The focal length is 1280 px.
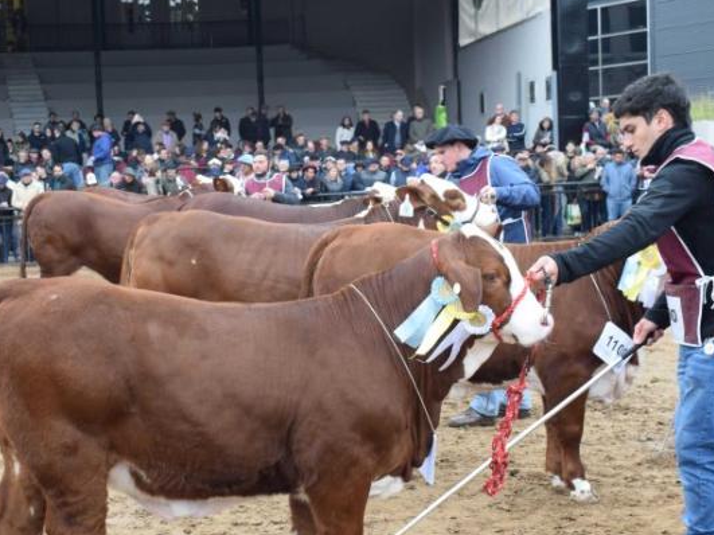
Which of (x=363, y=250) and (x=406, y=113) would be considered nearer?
(x=363, y=250)

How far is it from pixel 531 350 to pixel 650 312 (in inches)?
32.6

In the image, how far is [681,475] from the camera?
581 centimetres

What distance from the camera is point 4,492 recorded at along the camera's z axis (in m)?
5.44

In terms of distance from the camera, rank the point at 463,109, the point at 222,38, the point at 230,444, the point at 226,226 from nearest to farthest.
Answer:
the point at 230,444
the point at 226,226
the point at 463,109
the point at 222,38

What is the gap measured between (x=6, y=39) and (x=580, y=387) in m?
35.5

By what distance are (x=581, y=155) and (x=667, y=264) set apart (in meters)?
18.2

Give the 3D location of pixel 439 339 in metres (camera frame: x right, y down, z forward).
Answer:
(0.35, 0.31, 5.45)

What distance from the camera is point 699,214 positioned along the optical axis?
18.6ft

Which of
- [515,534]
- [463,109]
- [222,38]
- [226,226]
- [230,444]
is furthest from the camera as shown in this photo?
[222,38]

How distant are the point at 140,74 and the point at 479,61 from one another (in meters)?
10.7

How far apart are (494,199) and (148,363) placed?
15.8 ft

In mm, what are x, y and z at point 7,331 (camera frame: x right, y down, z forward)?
(-1400, 256, 5058)

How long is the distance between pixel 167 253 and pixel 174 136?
22160mm

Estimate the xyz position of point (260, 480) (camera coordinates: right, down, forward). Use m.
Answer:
(-0.40, 0.87, 5.24)

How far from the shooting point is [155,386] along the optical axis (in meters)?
5.03

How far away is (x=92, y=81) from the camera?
122ft

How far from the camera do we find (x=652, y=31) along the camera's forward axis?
111 feet

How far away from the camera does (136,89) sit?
36.8m

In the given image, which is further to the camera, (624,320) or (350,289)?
(624,320)

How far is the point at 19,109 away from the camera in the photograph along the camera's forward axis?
114 feet

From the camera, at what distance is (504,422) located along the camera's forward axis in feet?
19.1
